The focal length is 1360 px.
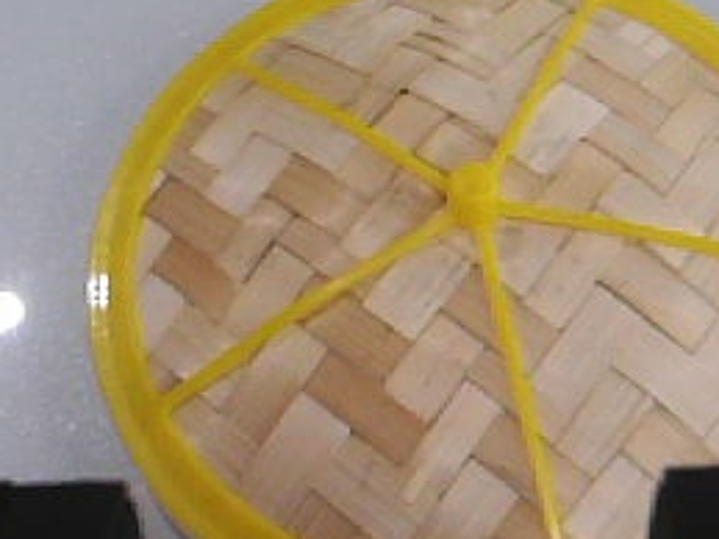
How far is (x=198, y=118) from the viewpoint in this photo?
41.3 centimetres

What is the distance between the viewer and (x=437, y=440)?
349 mm

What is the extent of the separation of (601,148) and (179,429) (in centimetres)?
14.0

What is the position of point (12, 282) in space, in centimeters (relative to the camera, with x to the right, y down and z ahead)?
(-10.5, 0.4, 41.4)

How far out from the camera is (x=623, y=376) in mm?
354

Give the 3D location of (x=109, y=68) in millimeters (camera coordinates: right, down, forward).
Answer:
(-83, -67, 452)

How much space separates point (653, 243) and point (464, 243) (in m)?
0.051

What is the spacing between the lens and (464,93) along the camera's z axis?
0.396 meters

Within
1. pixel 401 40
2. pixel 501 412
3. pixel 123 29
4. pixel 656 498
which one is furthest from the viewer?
pixel 123 29

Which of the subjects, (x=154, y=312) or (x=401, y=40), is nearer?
(x=154, y=312)

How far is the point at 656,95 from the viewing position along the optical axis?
0.401 metres

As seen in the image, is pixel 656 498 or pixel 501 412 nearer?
pixel 656 498

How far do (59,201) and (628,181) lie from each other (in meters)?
0.176

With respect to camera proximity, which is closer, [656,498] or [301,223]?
[656,498]

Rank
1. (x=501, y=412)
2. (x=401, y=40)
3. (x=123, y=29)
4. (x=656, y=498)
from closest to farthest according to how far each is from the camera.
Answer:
(x=656, y=498) → (x=501, y=412) → (x=401, y=40) → (x=123, y=29)

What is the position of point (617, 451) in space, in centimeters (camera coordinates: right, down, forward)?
(6.5, 4.6, 34.8)

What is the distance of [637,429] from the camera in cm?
35.0

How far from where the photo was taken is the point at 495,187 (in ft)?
1.197

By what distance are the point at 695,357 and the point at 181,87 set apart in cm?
17.5

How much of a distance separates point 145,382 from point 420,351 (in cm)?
7.6

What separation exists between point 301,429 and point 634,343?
0.294ft

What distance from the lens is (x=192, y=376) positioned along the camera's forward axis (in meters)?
0.369

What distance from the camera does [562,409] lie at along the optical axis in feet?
1.150
